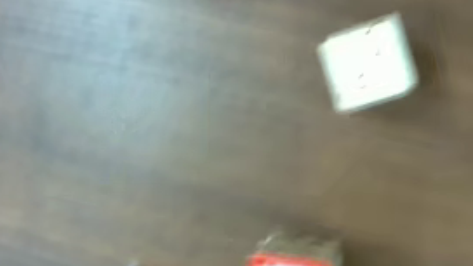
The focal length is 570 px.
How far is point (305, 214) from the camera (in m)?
0.271
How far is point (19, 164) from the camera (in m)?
0.294
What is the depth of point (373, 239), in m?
0.267
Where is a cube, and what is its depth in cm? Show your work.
Pixel: (366, 58)
Edge pixels: (326, 76), (409, 52)
Span in the image = √((409 − 326)² + (76 − 52)²) = 86 px
Real span ≈ 3.5 cm
Depth = focal length × real span / span in the image = 570 × 3.5 / 86 = 23.2 cm
